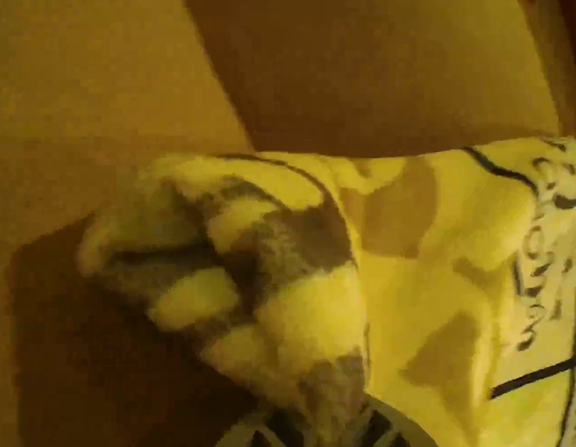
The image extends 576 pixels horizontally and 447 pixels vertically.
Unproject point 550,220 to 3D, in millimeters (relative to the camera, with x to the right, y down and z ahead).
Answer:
(211, -5, 328)

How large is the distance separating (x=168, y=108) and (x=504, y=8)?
289mm

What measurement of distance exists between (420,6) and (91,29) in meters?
0.23

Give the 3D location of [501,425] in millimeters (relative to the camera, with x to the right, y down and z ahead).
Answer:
(192, 180, 353)

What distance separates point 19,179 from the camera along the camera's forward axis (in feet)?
0.37

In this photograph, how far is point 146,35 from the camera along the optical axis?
0.604 ft

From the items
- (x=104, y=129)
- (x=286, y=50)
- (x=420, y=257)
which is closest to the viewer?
(x=104, y=129)

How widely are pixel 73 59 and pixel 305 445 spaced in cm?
13.7

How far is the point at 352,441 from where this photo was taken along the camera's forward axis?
0.303 ft

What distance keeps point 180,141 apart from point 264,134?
111mm

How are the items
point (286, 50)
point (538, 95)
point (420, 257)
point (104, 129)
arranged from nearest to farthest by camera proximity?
point (104, 129)
point (420, 257)
point (286, 50)
point (538, 95)

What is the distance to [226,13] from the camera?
269 millimetres

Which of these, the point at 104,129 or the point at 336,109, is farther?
the point at 336,109

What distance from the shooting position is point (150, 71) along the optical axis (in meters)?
0.18

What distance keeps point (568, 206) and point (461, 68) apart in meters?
0.14

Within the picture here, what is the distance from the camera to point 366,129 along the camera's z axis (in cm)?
30.3

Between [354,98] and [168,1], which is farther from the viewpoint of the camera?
[354,98]

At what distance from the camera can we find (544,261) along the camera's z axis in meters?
0.35

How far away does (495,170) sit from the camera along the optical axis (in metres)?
0.26

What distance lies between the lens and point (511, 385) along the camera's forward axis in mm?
358

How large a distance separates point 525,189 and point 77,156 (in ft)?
0.78

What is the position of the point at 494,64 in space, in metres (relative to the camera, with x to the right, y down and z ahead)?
(0.157, -0.125, 0.324)
